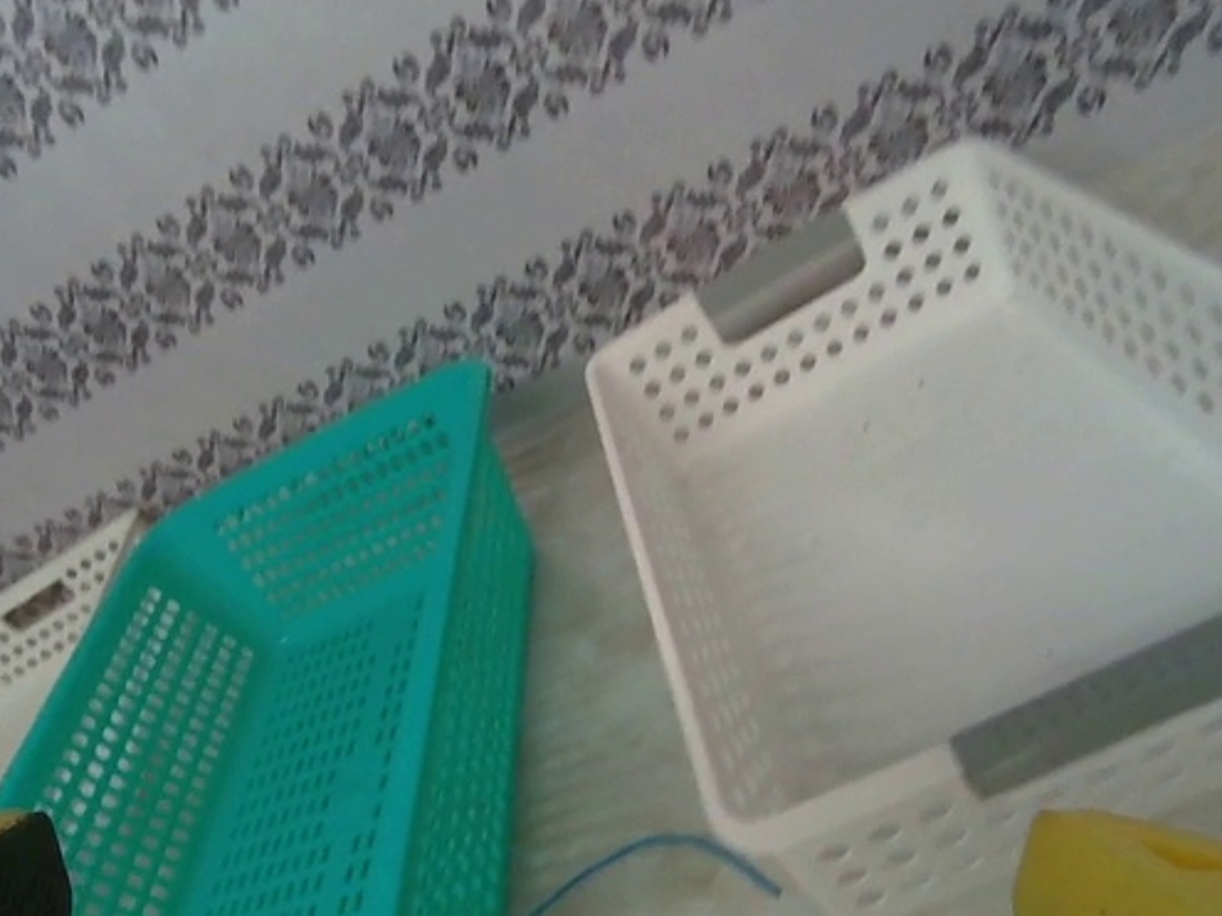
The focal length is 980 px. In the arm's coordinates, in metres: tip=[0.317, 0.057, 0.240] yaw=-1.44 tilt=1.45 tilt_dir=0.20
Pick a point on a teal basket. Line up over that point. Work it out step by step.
Teal basket: pixel (487, 630)
Where the gripper would land: below the picture
Error right in the picture ~ -0.126 m
Error up in the picture ~ 0.260 m
Picture right, in the arm's axes = (cos(yaw), sin(yaw)) = (cos(-1.44), sin(-1.44)) = (0.130, -0.991)
Picture up, in the arm's axes = (-sin(yaw), cos(yaw)) = (0.991, 0.130)
Move = error right * picture right + error up * picture up = -0.126 * (0.130, -0.991) + 0.260 * (0.991, 0.130) = (0.241, 0.159) m
New position = tip + move = (0.317, 0.057) + (0.241, 0.159) = (0.558, 0.216) m
Length of the move = sqrt(0.241**2 + 0.159**2) = 0.289 m
Lined up before the move (within 0.02 m)? 0.289 >= 0.02, so no
